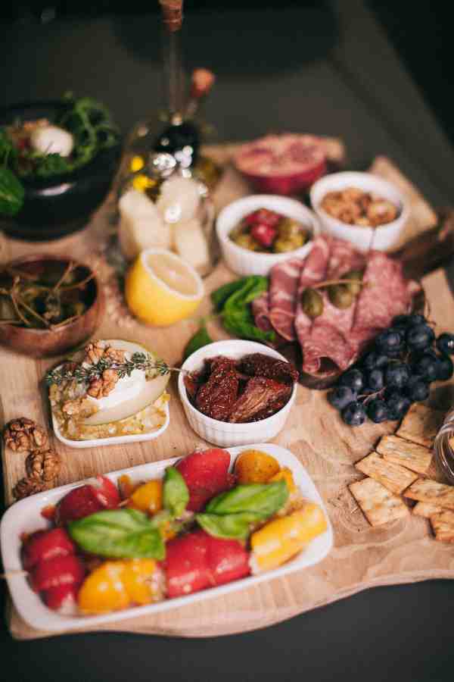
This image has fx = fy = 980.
* **camera proximity the spot at (218,241) vs the white ramekin located at (225,428):** The white ramekin located at (225,428)
* **Euclidean distance the white ramekin located at (225,428) to the spot at (260,366):** 0.057 metres
* **the cured meat pile located at (332,322) range from camera:** 0.788 metres
* **the thyme sprig depth:** 0.696 metres
* **the spot at (260,366) distance to camera:** 0.718 metres
* **the cured meat pile located at (332,322) / the thyme sprig located at (106,364) distance:** 0.197 metres
* **camera-to-spot at (358,407) distance:** 0.735 metres
